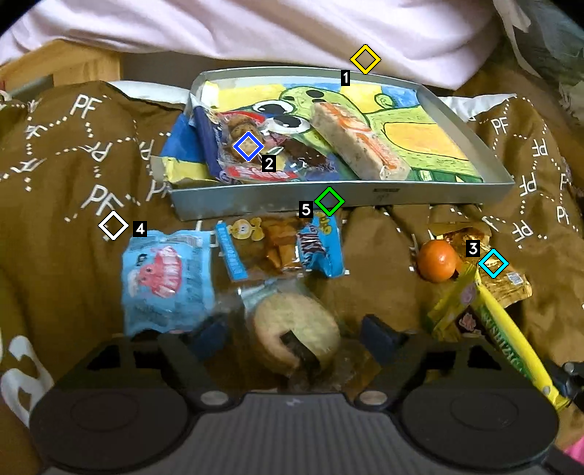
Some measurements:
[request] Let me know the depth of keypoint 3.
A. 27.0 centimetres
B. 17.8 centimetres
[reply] B. 17.8 centimetres
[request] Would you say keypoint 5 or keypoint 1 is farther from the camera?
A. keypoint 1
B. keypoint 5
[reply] A. keypoint 1
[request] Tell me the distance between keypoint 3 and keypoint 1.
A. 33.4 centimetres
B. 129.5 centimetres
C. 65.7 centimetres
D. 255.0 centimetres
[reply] A. 33.4 centimetres
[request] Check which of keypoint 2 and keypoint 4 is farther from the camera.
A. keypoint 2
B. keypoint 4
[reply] A. keypoint 2
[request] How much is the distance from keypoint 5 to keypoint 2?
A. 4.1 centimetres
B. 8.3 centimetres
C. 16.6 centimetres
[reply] B. 8.3 centimetres
